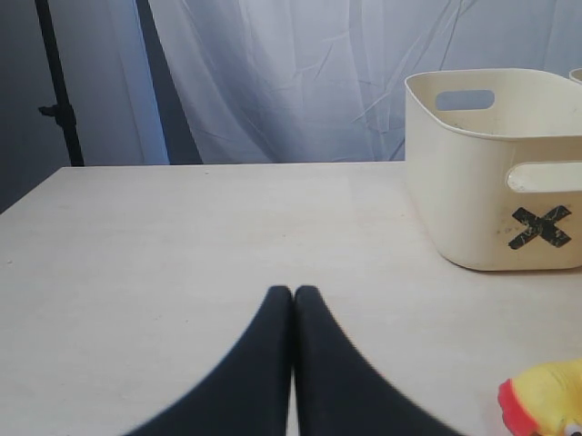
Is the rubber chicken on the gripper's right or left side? That's right.
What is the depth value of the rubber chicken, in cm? That's 27.9 cm.
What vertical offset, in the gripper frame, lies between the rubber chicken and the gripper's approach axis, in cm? A correction of 14.3 cm down.
